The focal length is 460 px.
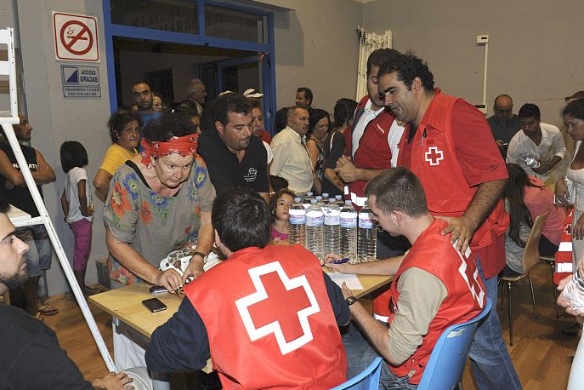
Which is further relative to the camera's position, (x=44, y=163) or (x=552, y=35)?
(x=552, y=35)

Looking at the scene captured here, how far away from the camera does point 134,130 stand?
4133 millimetres

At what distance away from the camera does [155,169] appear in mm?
2298

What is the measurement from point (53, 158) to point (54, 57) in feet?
3.07

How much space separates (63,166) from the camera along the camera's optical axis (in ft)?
13.9

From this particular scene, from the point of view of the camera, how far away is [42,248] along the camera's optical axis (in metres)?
3.88

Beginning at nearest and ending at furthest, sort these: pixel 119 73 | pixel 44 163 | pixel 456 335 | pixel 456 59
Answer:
pixel 456 335 < pixel 44 163 < pixel 119 73 < pixel 456 59

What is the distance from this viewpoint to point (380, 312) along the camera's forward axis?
228cm

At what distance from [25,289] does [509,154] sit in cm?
540

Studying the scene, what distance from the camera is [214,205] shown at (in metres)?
1.62

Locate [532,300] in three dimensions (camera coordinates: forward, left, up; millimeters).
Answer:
(3968, -2046, -893)

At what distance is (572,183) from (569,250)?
101cm

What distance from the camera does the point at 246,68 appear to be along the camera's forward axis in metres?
6.67

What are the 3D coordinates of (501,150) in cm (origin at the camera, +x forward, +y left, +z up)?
(596, -270, 58)

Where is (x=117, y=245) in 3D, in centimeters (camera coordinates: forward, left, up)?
(223, 85, -25)

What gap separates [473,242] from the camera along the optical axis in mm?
2327

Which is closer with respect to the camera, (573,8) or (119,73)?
(119,73)

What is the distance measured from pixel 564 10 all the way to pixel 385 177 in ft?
19.9

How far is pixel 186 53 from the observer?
773 centimetres

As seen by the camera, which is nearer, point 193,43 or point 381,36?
point 193,43

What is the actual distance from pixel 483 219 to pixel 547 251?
2088mm

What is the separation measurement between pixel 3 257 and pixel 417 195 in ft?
4.82

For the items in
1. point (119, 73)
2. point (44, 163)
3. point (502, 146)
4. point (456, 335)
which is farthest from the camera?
point (502, 146)
